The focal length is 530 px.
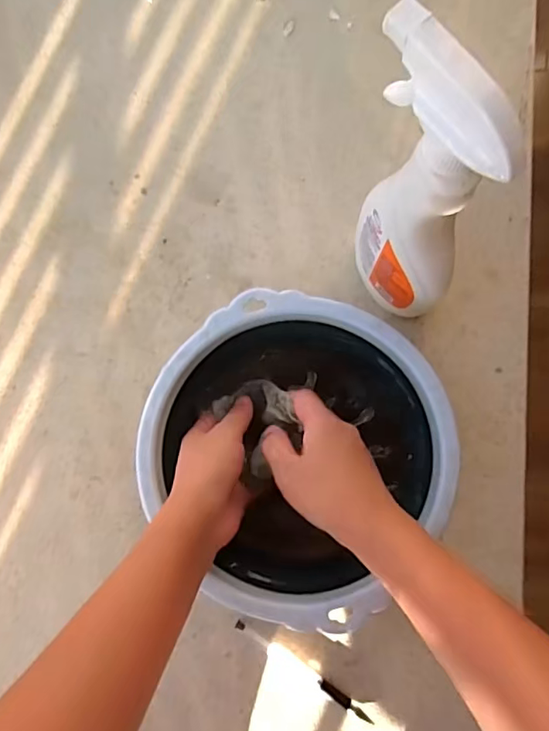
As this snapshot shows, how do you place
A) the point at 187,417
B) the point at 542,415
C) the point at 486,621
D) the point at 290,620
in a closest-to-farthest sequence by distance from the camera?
the point at 486,621 → the point at 290,620 → the point at 187,417 → the point at 542,415

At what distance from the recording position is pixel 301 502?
346mm

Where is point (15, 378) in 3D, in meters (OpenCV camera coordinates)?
(-0.245, 0.012, 0.502)

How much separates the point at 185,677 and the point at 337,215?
436 mm

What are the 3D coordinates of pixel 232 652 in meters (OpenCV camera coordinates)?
(-0.036, 0.246, 0.455)

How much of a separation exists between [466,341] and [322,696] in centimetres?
33.3

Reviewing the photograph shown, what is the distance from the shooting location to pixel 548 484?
0.992m

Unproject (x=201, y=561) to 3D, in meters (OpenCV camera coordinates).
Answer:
(-0.046, 0.125, 0.338)

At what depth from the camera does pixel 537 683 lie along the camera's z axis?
25.6cm

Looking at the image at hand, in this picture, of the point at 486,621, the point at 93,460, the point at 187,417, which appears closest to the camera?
the point at 486,621

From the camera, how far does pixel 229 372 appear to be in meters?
0.436

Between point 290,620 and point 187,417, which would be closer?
point 290,620

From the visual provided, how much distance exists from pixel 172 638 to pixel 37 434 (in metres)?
0.259

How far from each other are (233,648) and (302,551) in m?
0.107

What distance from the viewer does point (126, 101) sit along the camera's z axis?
531 mm

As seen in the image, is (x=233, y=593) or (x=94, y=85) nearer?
(x=233, y=593)

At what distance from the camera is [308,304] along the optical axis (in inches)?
16.12

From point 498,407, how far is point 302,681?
11.48 inches

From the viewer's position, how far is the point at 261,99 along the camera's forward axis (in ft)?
1.715

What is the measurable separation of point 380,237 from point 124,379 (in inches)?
10.48

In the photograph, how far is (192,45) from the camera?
0.537m

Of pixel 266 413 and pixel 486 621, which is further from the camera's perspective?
pixel 266 413

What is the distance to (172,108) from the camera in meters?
0.529
